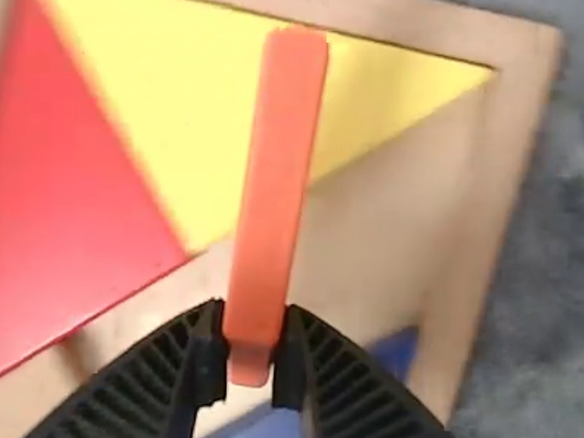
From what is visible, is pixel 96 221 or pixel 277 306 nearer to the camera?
pixel 277 306

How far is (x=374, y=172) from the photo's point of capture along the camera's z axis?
14.0cm

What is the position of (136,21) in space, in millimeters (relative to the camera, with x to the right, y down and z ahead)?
(-33, -41, 139)

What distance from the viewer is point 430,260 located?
0.140 meters

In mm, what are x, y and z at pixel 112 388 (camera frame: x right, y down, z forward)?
(-27, 25, 99)

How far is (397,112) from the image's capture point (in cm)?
13.3

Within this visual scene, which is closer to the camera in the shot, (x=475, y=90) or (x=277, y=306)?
(x=277, y=306)

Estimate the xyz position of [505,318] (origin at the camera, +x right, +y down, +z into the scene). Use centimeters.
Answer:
(4.5, 2.1, 14.2)

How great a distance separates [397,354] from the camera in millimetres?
139

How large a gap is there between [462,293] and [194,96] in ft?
0.225

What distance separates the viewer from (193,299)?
0.484 feet

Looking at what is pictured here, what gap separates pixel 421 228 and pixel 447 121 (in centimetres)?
2.3

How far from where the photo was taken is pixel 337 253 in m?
0.143

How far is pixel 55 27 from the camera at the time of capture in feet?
0.463

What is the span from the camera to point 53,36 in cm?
14.1

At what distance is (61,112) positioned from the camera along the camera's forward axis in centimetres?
14.2

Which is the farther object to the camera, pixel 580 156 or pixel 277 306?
pixel 580 156

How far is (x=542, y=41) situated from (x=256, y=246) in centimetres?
7.1

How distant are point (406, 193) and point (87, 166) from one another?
6.8 centimetres

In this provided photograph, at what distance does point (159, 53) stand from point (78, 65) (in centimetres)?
1.8

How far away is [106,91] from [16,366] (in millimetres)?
64
